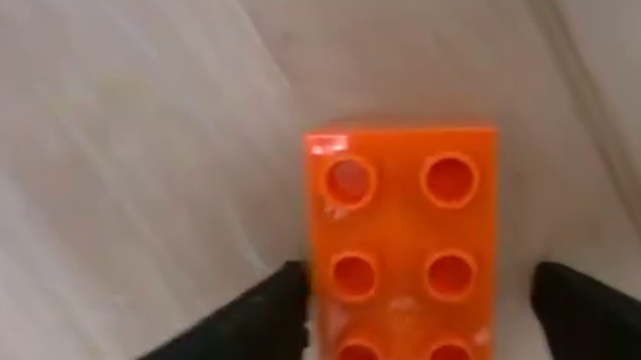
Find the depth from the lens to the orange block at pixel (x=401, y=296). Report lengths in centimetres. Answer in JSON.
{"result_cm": 8.0}
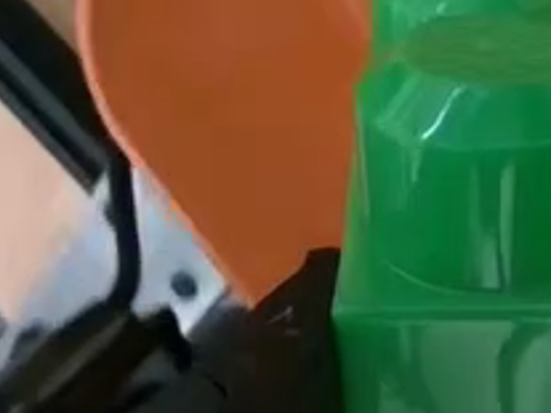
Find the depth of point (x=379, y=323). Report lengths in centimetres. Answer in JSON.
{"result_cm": 8.3}
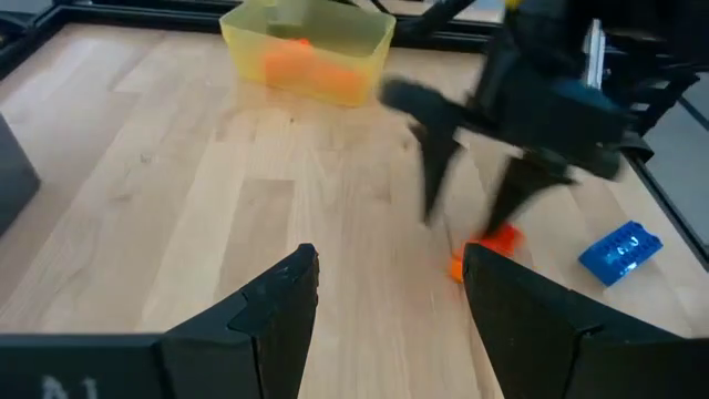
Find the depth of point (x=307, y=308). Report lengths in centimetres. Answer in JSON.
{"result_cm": 8.9}
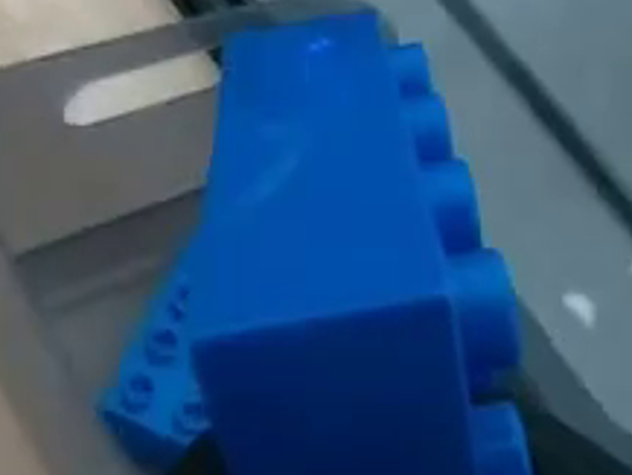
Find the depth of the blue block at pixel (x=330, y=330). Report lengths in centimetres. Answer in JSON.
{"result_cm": 6.9}
